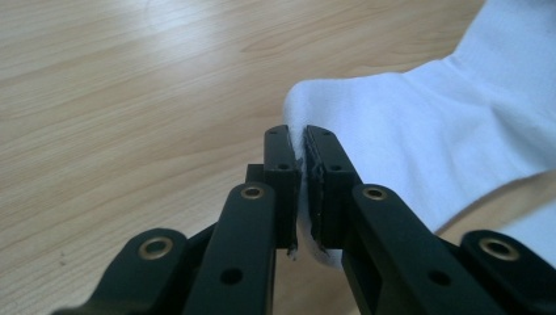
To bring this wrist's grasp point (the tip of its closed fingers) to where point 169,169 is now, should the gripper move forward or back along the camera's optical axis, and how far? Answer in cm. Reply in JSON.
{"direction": "forward", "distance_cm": 4.7}

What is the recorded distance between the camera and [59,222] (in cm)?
13.7

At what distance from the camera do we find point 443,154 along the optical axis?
0.533 ft

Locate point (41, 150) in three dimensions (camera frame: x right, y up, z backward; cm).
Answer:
(-12.9, 0.4, -15.4)

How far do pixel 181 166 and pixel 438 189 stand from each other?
140mm

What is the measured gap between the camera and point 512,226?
0.154 meters

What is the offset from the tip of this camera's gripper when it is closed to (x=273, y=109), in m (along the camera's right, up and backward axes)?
(-0.008, 0.026, -0.074)

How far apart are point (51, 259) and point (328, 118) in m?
0.150

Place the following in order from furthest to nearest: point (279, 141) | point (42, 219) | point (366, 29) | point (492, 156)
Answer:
1. point (366, 29)
2. point (492, 156)
3. point (42, 219)
4. point (279, 141)

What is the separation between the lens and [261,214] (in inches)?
2.72

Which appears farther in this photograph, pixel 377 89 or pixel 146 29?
pixel 146 29

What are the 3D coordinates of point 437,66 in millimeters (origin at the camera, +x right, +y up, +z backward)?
(109, 62, -193)

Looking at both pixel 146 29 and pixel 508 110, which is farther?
pixel 146 29

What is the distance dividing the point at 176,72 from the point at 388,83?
139mm

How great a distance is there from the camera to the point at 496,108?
0.566 ft

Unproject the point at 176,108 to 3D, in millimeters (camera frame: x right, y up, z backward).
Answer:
(-63, 31, -176)

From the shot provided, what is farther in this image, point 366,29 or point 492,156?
point 366,29

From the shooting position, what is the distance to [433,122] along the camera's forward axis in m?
0.169

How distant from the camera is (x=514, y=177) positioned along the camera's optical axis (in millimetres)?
161

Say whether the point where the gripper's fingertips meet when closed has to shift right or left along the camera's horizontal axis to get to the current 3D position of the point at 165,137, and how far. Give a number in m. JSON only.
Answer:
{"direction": "left", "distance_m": 0.070}

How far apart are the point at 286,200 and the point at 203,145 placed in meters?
0.093

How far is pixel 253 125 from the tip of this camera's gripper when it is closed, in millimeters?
71

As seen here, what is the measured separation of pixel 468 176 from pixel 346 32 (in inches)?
5.49

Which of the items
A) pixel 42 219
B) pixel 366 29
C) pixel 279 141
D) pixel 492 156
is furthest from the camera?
pixel 366 29

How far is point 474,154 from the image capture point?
16.5 cm

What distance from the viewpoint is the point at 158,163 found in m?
0.156

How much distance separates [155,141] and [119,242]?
0.189ft
